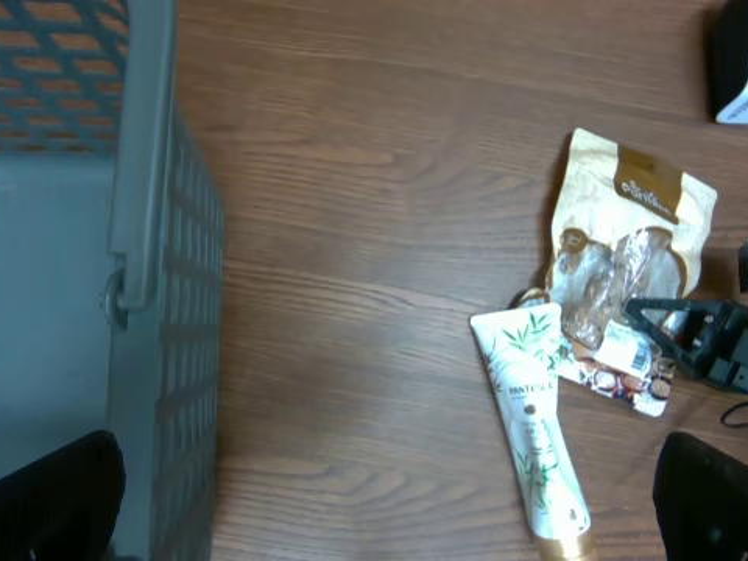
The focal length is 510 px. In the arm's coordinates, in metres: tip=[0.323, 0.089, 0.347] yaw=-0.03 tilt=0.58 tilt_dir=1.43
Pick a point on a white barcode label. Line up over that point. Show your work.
White barcode label: pixel (622, 352)
Spot straight below the gripper: (350, 367)
Error right in the image ≈ 0.233 m
Error up in the image ≈ 0.015 m
Image right, in the arm's axes = (cos(yaw), sin(yaw)) = (cos(-0.03), sin(-0.03)) = (1.000, -0.030)
Image up, in the arm's axes = (-sin(yaw), cos(yaw)) = (0.030, 1.000)
Move = error right × image right + error up × image up = 0.233 × (1.000, -0.030) + 0.015 × (0.030, 1.000) = (0.233, 0.008) m
New position = tip + move = (0.323, 0.089) + (0.233, 0.008) = (0.556, 0.097) m
Length of the move = √(0.233² + 0.008²) = 0.233 m
Already lined up (within 0.02 m)? 0.233 ≥ 0.02, so no
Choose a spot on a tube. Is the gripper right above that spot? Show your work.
Tube: pixel (525, 348)
Spot straight below the gripper: (350, 367)
Error right in the image ≈ 0.149 m
Error up in the image ≈ 0.018 m
Image right, in the arm's axes = (cos(yaw), sin(yaw)) = (cos(-0.03), sin(-0.03)) = (1.000, -0.030)
Image up, in the arm's axes = (-sin(yaw), cos(yaw)) = (0.030, 1.000)
Move = error right × image right + error up × image up = 0.149 × (1.000, -0.030) + 0.018 × (0.030, 1.000) = (0.150, 0.014) m
New position = tip + move = (0.323, 0.089) + (0.150, 0.014) = (0.473, 0.103) m
Length of the move = √(0.150² + 0.014²) = 0.151 m
Lined up (within 0.02 m)? 0.151 ≥ 0.02, so no
